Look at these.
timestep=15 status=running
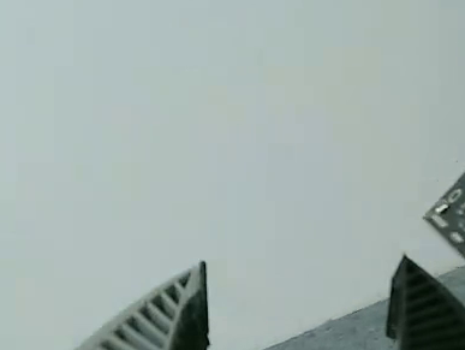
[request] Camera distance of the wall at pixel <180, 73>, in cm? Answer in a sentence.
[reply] The z-distance from the camera to the wall at pixel <180, 73> is 44.1 centimetres.
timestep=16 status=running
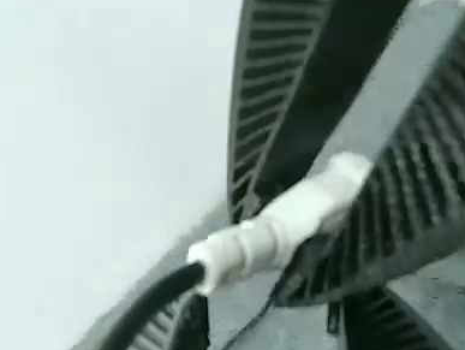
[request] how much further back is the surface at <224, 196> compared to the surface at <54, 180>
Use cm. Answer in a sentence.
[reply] The distance from the camera to the surface at <224, 196> exceeds that to the surface at <54, 180> by 9.8 centimetres.
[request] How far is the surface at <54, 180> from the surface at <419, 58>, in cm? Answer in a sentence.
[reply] The surface at <54, 180> and the surface at <419, 58> are 44.0 centimetres apart.
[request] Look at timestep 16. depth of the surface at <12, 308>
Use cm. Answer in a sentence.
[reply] Relative to the camera, the surface at <12, 308> sits at a depth of 48.6 centimetres.
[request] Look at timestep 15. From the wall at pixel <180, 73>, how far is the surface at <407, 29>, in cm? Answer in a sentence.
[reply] The Euclidean distance from the wall at pixel <180, 73> to the surface at <407, 29> measures 18.5 centimetres.
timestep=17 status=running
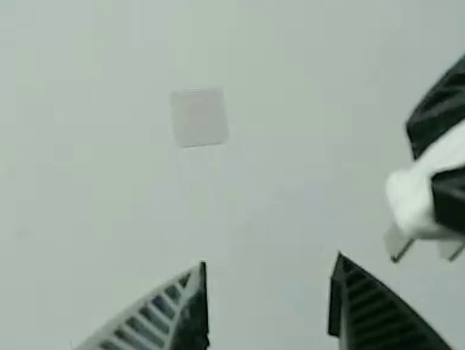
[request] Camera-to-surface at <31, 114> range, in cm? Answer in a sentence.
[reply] The surface at <31, 114> appears at a camera distance of 49.2 centimetres.
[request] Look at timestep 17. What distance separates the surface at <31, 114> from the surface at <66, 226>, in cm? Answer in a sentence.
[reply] A string stretched from the surface at <31, 114> to the surface at <66, 226> would measure 10.3 centimetres.
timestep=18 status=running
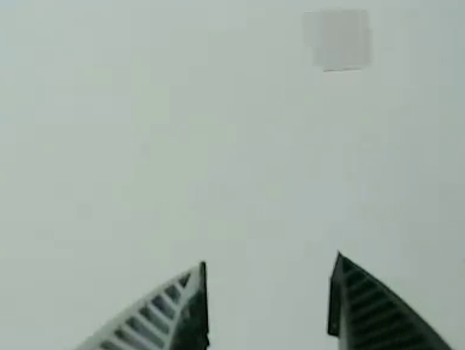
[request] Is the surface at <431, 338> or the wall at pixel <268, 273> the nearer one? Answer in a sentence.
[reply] The nearer to the camera, of the surface at <431, 338> and the wall at pixel <268, 273>, is the surface at <431, 338>.
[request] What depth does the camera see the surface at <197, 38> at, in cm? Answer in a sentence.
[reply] The camera is separated from the surface at <197, 38> by 48.1 centimetres.
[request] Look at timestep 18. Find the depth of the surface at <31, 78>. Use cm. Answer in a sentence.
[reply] Measured from the camera, the surface at <31, 78> is 46.1 centimetres away.
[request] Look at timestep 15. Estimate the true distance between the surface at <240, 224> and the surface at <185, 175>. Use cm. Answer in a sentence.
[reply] The 3D distance between the surface at <240, 224> and the surface at <185, 175> comes to 6.3 centimetres.
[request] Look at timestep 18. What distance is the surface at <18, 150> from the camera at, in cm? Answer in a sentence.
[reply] The distance from the camera to the surface at <18, 150> is 45.7 centimetres.
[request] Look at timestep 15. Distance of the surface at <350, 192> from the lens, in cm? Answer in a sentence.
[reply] The estimated depth of the surface at <350, 192> from the camera is 45.4 centimetres.
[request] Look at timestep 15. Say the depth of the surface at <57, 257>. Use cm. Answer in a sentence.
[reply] Along the camera's viewing axis, the surface at <57, 257> is 46.8 centimetres out.
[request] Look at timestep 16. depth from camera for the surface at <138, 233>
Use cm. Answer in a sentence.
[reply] The camera is separated from the surface at <138, 233> by 54.6 centimetres.
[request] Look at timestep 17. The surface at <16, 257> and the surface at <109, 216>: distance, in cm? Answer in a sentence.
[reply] The distance separating the surface at <16, 257> and the surface at <109, 216> is roughly 8.4 centimetres.
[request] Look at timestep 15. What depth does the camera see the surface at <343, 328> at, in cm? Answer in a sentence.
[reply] Measured from the camera, the surface at <343, 328> is 46.5 centimetres away.
